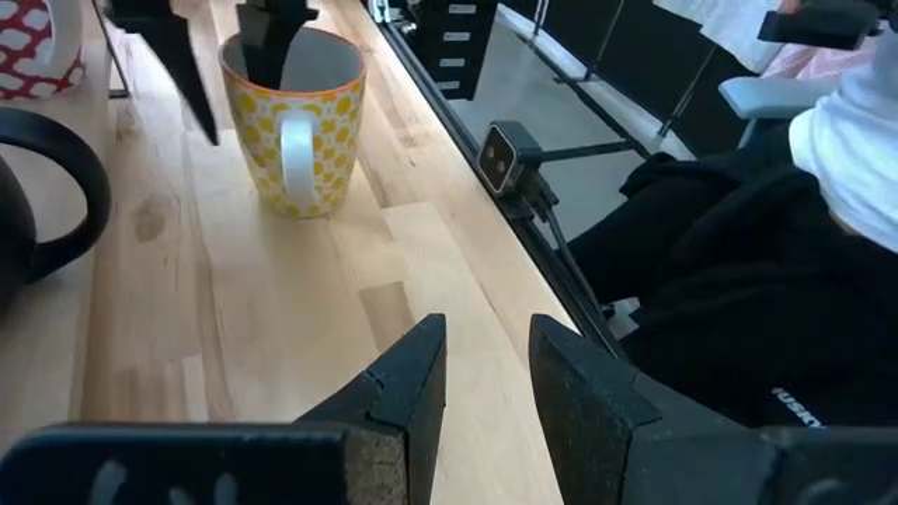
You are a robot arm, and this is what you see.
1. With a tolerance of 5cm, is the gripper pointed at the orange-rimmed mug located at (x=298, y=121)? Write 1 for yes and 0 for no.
0
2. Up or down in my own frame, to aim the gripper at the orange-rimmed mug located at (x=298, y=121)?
up
